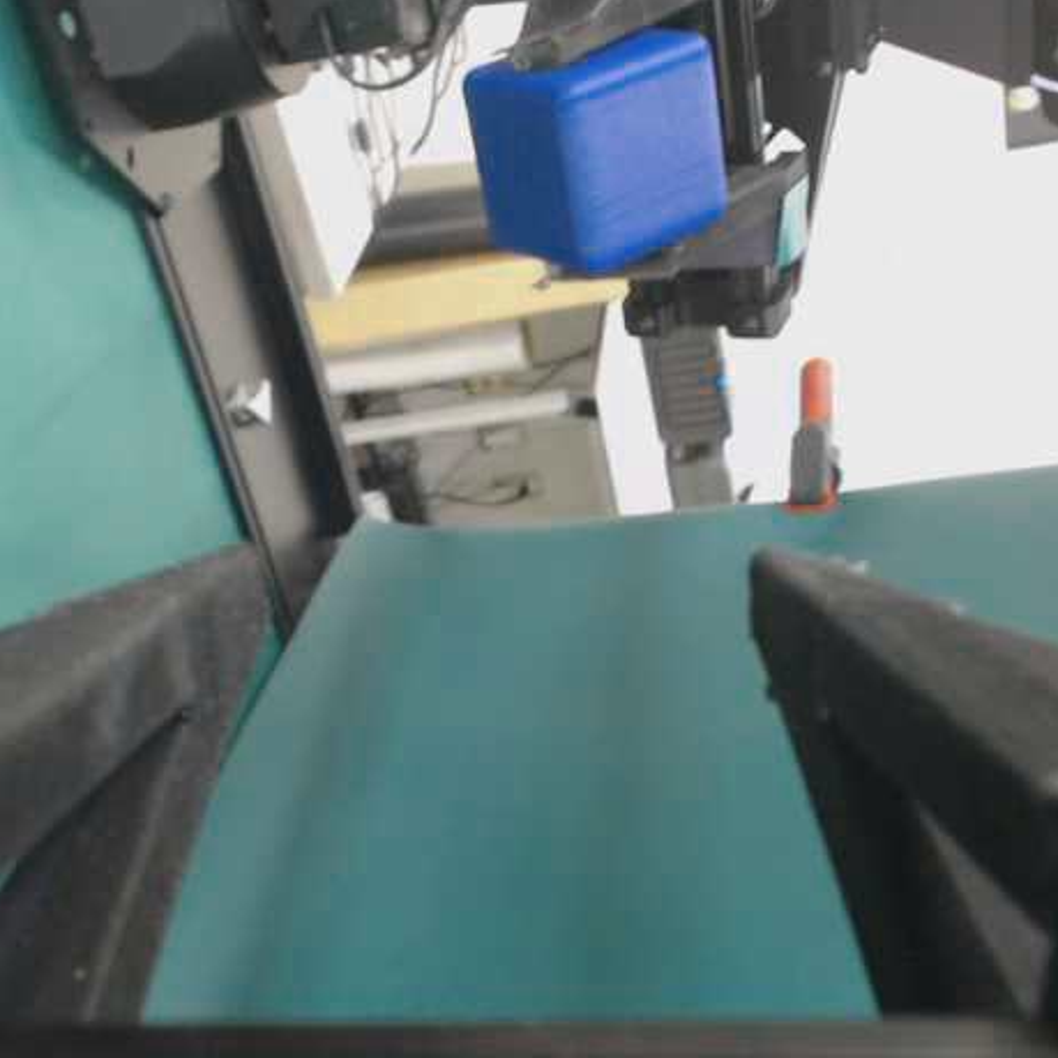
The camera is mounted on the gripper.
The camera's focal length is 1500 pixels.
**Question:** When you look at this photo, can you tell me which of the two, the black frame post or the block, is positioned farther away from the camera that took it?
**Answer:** The black frame post

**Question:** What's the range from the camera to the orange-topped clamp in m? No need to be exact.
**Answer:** 0.92 meters

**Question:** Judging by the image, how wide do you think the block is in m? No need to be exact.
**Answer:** 0.05 meters

